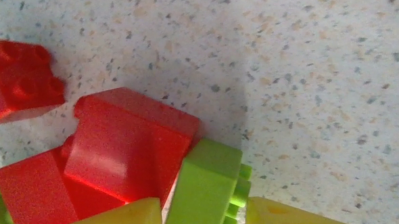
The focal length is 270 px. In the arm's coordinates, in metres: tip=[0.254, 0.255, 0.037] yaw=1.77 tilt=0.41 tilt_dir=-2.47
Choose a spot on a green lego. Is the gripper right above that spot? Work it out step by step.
Green lego: at (209, 198)
Going straight down, the gripper lands at: (203, 210)
Error right in the picture ~ 0.002 m
Error up in the picture ~ 0.007 m
Picture right, in the arm's axes = (cos(yaw), sin(yaw)) = (cos(1.77), sin(1.77)) = (-0.198, 0.980)
Picture up, in the arm's axes = (-sin(yaw), cos(yaw)) = (-0.980, -0.198)
Move = error right * picture right + error up * picture up = 0.002 * (-0.198, 0.980) + 0.007 * (-0.980, -0.198) = (-0.007, 0.001) m
Target = tip + move = (0.254, 0.255) + (-0.007, 0.001) = (0.247, 0.256) m
Length of the move = sqrt((-0.007)**2 + 0.001**2) = 0.007 m
Lined up (within 0.02 m)? 0.007 < 0.02, so yes
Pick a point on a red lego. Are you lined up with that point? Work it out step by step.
Red lego: at (127, 147)
Going straight down, the gripper lands at: (203, 210)
Error right in the picture ~ -0.026 m
Error up in the picture ~ 0.023 m
Picture right, in the arm's axes = (cos(yaw), sin(yaw)) = (cos(1.77), sin(1.77)) = (-0.198, 0.980)
Picture up, in the arm's axes = (-sin(yaw), cos(yaw)) = (-0.980, -0.198)
Move = error right * picture right + error up * picture up = -0.026 * (-0.198, 0.980) + 0.023 * (-0.980, -0.198) = (-0.017, -0.030) m
Target = tip + move = (0.254, 0.255) + (-0.017, -0.030) = (0.237, 0.225) m
Length of the move = sqrt((-0.017)**2 + (-0.030)**2) = 0.034 m
Lined up (within 0.02 m)? 0.034 >= 0.02, so no
